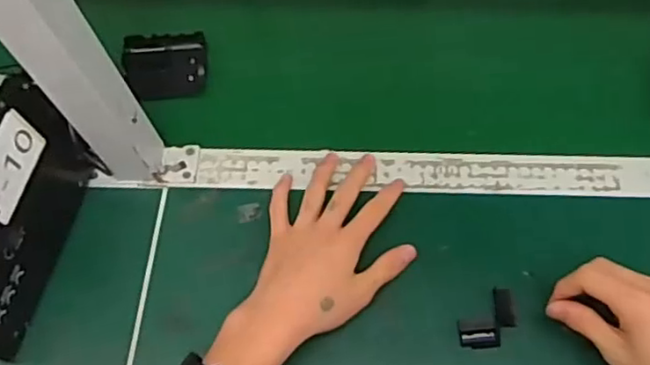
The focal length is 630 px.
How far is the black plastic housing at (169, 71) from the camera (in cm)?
63.5
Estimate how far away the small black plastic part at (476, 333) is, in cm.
51.9
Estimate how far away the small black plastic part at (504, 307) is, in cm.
52.7
